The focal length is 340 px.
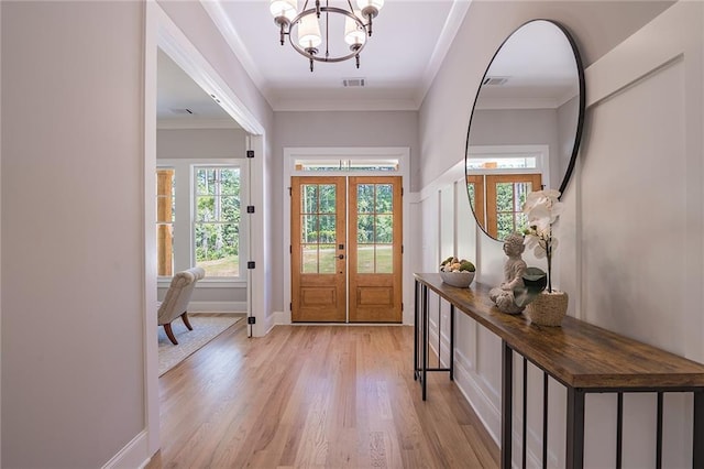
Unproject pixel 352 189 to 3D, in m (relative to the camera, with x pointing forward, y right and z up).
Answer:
(4.54, 0.01, 0.59)

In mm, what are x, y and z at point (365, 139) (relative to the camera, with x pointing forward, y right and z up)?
(4504, 180, 1242)

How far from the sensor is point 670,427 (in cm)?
92

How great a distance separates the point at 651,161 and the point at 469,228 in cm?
152

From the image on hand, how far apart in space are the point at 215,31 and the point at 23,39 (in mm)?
1828

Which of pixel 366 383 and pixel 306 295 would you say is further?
pixel 306 295

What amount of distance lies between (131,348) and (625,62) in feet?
7.38

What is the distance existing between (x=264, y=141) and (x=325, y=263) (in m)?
1.70

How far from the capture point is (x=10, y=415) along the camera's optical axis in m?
1.08

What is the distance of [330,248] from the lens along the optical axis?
455 centimetres

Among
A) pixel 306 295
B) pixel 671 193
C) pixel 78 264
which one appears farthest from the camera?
pixel 306 295

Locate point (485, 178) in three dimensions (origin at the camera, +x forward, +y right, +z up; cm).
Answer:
(200, 78, 32)

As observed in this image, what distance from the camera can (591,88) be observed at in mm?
1195

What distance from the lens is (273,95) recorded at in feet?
14.0

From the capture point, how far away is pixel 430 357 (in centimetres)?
330

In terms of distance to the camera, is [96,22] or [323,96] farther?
[323,96]

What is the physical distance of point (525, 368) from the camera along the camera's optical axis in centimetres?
129

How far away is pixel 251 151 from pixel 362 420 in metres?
3.07

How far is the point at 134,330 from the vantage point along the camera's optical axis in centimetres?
168

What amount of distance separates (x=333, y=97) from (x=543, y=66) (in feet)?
10.6

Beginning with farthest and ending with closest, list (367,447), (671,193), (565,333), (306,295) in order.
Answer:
(306,295)
(367,447)
(565,333)
(671,193)

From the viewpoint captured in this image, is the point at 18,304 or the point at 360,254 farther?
the point at 360,254

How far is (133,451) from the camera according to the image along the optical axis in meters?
1.65
